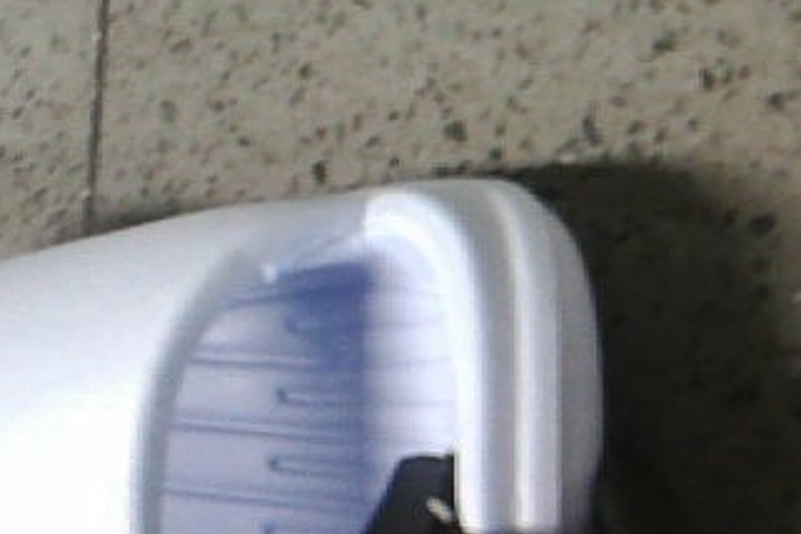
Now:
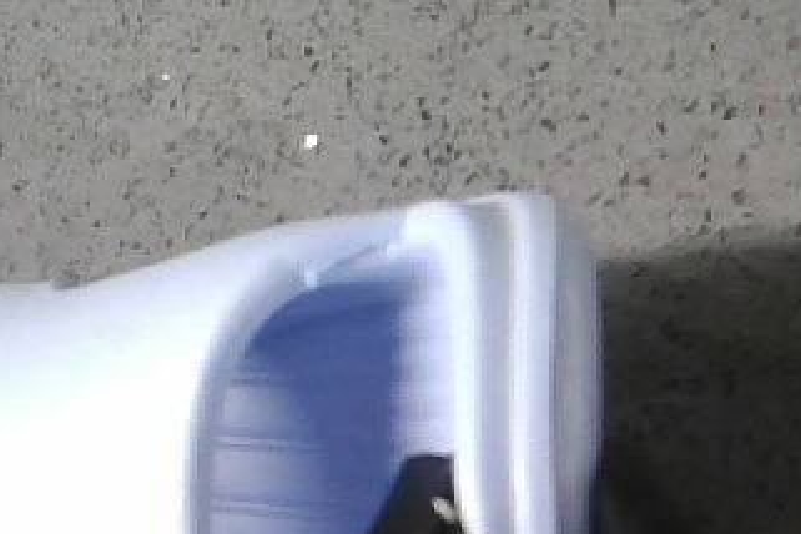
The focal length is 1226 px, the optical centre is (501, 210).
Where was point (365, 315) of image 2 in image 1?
moved
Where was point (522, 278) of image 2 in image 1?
moved
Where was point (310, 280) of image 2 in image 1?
moved
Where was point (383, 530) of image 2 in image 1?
on the gripper
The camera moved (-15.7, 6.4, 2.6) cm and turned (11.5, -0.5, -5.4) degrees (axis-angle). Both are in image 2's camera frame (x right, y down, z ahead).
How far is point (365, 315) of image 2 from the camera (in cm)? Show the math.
Match in image 1: it moved, so can't triangulate
Depth by eye ≈ 12.8 cm
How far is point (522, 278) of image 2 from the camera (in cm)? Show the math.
Match in image 1: it moved, so can't triangulate
Depth by eye ≈ 11.1 cm
